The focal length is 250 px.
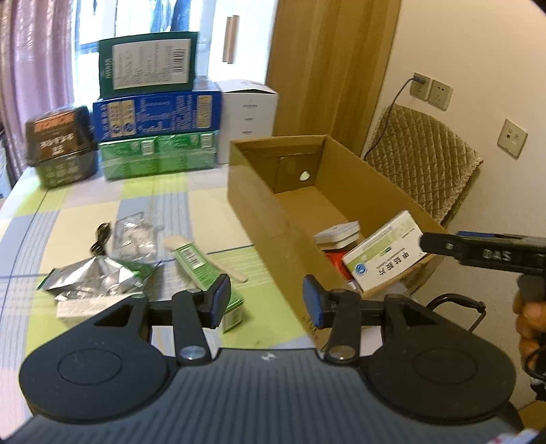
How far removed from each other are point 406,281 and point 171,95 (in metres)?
0.507

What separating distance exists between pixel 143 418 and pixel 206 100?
53.3cm

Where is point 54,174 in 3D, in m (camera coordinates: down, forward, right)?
(-0.099, 0.419, -0.485)

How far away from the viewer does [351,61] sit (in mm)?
732

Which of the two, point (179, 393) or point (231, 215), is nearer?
point (179, 393)

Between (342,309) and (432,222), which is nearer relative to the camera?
(342,309)

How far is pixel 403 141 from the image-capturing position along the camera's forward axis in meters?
0.765

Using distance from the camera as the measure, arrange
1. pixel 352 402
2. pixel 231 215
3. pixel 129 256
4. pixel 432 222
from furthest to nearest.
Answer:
1. pixel 231 215
2. pixel 129 256
3. pixel 432 222
4. pixel 352 402

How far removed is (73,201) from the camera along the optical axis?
42.6 centimetres

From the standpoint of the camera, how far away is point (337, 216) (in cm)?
51.0

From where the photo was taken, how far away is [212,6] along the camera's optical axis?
1039 millimetres

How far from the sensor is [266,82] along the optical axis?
684 millimetres

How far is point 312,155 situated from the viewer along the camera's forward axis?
1.696 ft

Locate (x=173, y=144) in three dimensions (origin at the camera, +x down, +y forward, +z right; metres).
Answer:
(-0.157, 0.501, -0.202)

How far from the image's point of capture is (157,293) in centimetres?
32.2

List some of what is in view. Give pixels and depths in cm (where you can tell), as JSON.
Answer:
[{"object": "white-and-green medicine box", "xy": [382, 260]}, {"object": "crumpled silver foil packet", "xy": [92, 278], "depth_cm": 28.0}, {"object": "pale wooden stick", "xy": [232, 270]}, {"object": "red packet", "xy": [336, 261]}, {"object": "open brown cardboard box", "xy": [259, 212], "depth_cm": 35.7}, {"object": "white flat case", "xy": [336, 236], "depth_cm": 38.3}]

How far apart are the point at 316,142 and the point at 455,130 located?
529 mm

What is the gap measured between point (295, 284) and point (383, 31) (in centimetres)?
94.0
